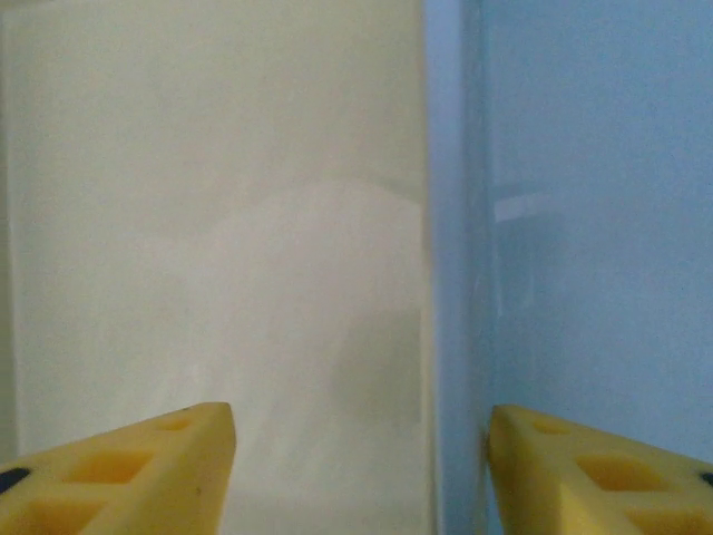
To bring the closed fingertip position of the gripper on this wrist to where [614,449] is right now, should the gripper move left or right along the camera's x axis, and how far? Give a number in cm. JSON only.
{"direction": "right", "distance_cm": 4.1}

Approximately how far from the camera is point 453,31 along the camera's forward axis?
2.97 inches

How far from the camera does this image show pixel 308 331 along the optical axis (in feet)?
0.508

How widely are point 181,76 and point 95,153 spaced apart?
50mm

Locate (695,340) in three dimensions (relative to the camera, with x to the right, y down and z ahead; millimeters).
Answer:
(96, 20, 121)

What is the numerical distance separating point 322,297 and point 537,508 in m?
0.097

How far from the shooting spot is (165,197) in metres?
0.170

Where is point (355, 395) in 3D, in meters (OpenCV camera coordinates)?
(0.001, 0.044, 0.150)

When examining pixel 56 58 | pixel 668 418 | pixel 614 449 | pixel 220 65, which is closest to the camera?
pixel 614 449

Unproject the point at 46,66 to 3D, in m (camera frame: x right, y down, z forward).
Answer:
(-0.131, -0.085, 0.184)

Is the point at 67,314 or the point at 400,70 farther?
the point at 67,314

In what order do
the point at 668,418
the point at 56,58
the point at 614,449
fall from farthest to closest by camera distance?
the point at 56,58
the point at 668,418
the point at 614,449

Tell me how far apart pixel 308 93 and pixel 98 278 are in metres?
0.115

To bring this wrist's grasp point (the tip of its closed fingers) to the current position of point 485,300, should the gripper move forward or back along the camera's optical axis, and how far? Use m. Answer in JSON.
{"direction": "forward", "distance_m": 0.039}

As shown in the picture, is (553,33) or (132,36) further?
(132,36)

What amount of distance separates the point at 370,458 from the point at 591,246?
0.098 metres

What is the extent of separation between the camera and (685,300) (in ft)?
0.399

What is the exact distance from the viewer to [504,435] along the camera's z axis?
3.35 inches

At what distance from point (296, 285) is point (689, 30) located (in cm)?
13.8

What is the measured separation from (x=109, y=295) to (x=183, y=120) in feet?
0.254

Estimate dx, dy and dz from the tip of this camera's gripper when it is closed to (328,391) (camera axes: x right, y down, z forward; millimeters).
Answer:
(-11, 10, 59)

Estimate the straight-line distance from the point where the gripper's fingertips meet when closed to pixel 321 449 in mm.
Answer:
69

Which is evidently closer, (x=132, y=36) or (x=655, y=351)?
(x=655, y=351)

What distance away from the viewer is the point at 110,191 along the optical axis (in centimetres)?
17.7

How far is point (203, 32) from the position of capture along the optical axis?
16.3 cm

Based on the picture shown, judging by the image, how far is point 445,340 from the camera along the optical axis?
76 mm

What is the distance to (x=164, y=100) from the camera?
0.169m
